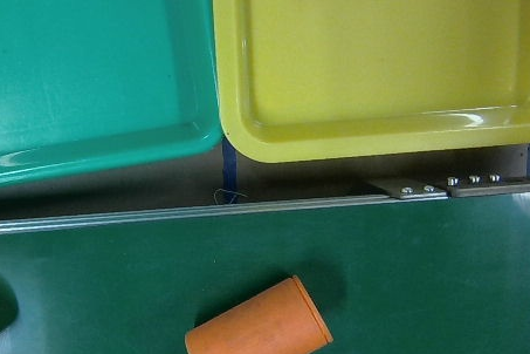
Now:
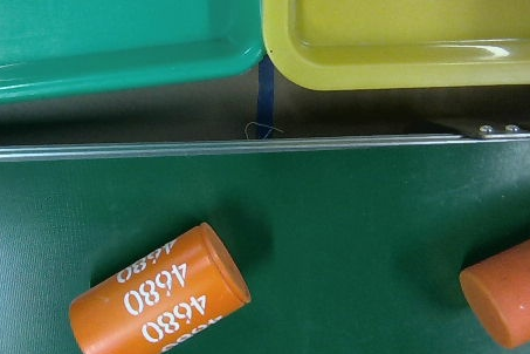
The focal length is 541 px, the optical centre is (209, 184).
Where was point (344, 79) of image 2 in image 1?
[290, 153]
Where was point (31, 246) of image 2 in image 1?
[35, 302]
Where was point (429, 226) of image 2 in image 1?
[365, 273]
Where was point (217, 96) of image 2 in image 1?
[188, 169]
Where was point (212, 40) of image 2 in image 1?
[182, 125]
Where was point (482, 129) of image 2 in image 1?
[404, 190]
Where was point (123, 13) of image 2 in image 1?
[108, 107]
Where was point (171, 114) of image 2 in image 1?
[151, 185]
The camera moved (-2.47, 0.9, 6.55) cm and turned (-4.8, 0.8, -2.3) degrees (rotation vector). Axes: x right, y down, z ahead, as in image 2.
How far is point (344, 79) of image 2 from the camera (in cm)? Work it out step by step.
In image 1: (290, 153)
Lens distortion: small
With the camera's turn undone = (290, 153) rotated by (4.8, -0.8, 2.3) degrees = (285, 110)
Parallax in x = 285 - 344 = -59 px
Pixels from centre = 285 - 209 = 76 px
Depth = (focal length × move right - pixels from centre × move ahead) / parallax = (541 × (-2.47) - 76 × 6.55) / (-59) = (-1336.27 - 497.8) / (-59) = -1834.07 / (-59) = 31.1 cm
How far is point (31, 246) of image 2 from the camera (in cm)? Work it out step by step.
In image 1: (35, 302)
Lens distortion: small
With the camera's turn undone = (35, 302) rotated by (4.8, -0.8, 2.3) degrees = (25, 249)
Parallax in x = 25 - 31 = -6 px, too small to triangulate
Depth ≈ 28.0 cm
